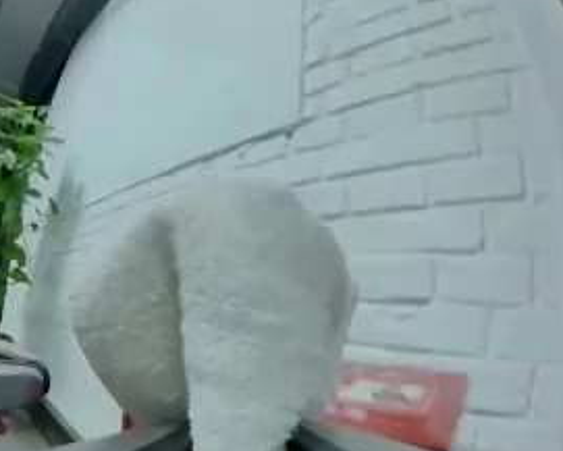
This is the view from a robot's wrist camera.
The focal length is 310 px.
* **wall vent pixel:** Not in the image
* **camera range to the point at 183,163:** 77.4 cm
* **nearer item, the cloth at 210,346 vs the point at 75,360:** The cloth at 210,346
